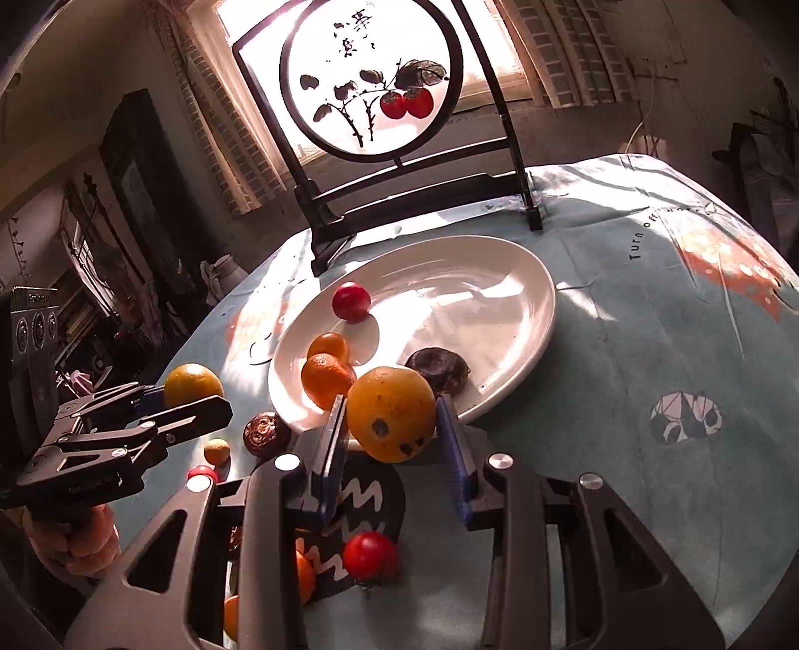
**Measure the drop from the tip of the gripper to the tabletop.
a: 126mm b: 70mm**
b

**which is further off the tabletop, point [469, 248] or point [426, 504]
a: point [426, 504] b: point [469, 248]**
b

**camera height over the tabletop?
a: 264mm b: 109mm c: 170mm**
c

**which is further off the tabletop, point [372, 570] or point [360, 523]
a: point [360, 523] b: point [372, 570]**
b

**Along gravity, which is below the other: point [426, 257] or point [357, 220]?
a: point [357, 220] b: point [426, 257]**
b

